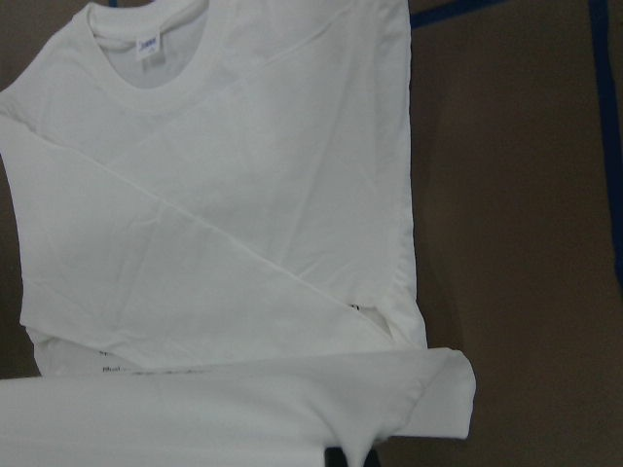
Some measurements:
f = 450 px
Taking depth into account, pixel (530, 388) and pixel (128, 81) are 433 millimeters apart.
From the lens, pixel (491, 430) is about 336 millimeters away.
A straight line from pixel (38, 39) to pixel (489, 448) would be 577 millimeters long.
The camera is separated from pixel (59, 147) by 471 millimeters.
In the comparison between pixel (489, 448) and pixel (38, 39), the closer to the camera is pixel (489, 448).
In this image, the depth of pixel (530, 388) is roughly 322 millimeters.
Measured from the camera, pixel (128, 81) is 430 millimeters away.
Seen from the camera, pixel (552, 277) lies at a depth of 307 millimeters.
